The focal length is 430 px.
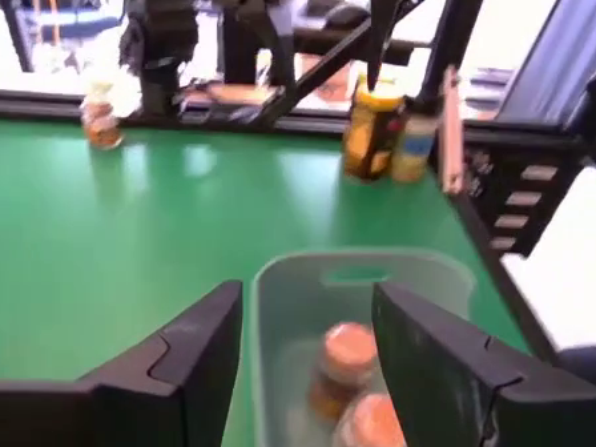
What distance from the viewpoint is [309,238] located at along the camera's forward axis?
424 mm

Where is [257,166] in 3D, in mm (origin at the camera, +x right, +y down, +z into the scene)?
(-50, -68, 521)

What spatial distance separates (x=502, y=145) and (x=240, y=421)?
504mm

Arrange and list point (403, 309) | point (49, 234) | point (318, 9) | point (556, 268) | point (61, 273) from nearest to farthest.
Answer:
point (403, 309)
point (61, 273)
point (49, 234)
point (318, 9)
point (556, 268)

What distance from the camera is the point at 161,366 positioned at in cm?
6.4

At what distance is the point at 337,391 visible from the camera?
0.251m

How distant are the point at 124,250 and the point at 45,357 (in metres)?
0.118

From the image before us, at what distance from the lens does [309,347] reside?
31.4 centimetres

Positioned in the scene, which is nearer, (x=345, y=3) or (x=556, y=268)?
(x=345, y=3)

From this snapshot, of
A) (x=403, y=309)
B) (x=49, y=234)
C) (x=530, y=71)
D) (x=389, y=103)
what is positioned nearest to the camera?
(x=403, y=309)

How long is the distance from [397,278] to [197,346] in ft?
0.813

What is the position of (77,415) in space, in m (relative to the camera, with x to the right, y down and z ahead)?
(-0.020, 0.018, 0.037)

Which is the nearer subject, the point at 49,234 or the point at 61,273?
the point at 61,273

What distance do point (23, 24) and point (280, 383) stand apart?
7.460 feet

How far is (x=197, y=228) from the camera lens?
0.416m

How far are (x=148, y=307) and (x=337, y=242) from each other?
0.187 meters

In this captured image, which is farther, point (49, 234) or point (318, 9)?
point (318, 9)

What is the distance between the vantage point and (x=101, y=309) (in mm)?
325

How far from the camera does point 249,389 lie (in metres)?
0.287

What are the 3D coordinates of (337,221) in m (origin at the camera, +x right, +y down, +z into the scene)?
(0.040, -0.002, 0.451)

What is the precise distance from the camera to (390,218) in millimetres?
465

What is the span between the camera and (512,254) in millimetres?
707

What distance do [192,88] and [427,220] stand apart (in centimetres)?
37.7
